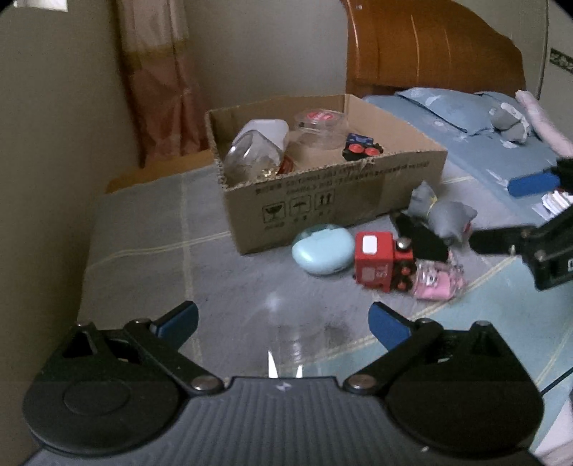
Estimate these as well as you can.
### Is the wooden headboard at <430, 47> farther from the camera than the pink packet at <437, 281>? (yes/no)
yes

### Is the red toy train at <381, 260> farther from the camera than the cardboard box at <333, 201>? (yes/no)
no

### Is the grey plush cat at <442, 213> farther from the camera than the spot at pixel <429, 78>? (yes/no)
no

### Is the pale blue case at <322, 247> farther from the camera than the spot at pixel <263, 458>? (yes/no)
yes

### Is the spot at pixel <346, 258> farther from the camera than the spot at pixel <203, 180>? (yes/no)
no

